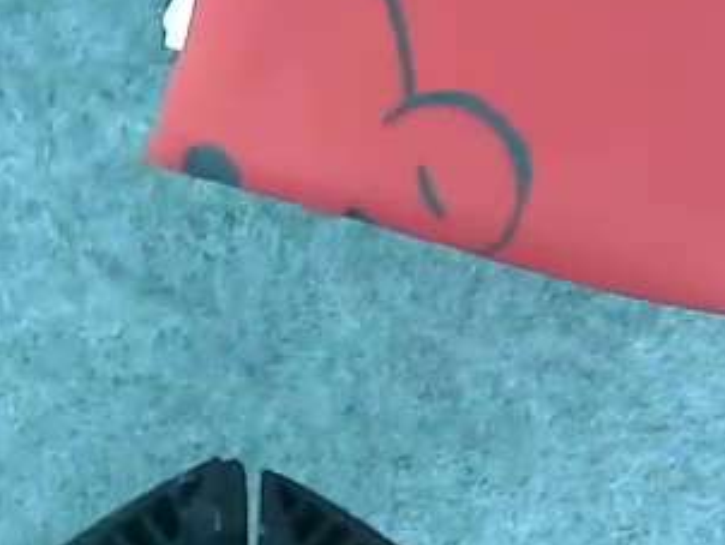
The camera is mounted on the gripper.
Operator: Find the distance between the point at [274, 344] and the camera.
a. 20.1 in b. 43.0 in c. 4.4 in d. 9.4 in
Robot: d
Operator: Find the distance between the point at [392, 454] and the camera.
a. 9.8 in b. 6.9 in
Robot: a
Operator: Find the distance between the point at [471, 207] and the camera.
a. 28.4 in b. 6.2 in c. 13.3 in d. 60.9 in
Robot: b
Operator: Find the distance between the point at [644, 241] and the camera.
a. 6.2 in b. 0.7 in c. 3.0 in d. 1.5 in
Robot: a
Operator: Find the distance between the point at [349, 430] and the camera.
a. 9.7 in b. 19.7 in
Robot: a
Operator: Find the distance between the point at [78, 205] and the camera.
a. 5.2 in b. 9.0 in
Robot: b
